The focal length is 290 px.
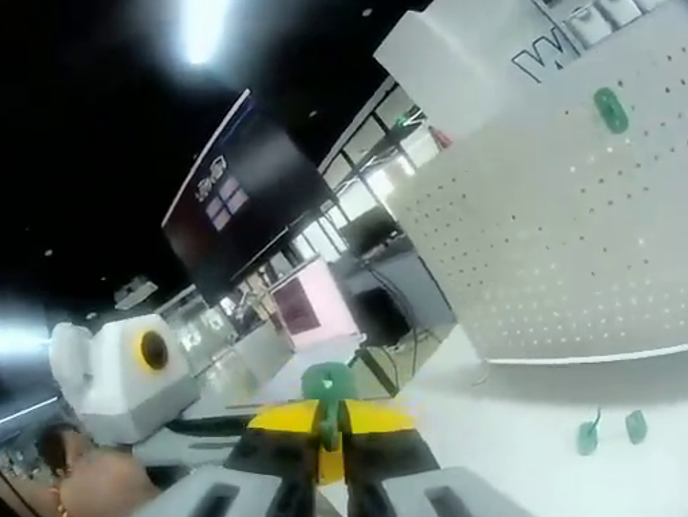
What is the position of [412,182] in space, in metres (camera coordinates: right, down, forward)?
(0.101, -0.112, 0.401)

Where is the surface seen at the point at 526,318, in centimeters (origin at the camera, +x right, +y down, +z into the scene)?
(27.6, 8.8, 36.2)

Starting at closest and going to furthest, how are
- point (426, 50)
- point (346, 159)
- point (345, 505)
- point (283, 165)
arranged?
point (345, 505)
point (283, 165)
point (426, 50)
point (346, 159)

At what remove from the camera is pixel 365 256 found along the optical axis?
10.493ft

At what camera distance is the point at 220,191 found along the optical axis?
68.4cm

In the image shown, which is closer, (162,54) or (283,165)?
(283,165)

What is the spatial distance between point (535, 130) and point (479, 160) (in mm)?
86

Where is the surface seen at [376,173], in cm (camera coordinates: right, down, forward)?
(53.7, -137.6, 451.6)

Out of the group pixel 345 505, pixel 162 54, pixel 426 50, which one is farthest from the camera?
pixel 426 50

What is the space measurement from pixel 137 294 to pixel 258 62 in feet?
14.897

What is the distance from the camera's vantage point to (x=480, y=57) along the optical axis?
1911mm

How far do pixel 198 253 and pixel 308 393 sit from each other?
32.29 inches

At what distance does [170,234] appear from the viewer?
845 millimetres

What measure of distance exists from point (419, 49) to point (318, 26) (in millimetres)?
995

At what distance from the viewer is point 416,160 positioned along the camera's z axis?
12.499 feet

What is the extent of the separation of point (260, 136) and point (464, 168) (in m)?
0.453

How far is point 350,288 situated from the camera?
315.5cm

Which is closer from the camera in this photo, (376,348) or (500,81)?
(500,81)

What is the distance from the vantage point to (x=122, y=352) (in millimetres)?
105

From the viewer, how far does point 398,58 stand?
2384mm

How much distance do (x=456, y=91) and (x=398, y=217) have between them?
8.144 ft

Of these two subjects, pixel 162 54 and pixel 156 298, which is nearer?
pixel 162 54

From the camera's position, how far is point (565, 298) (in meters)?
0.294
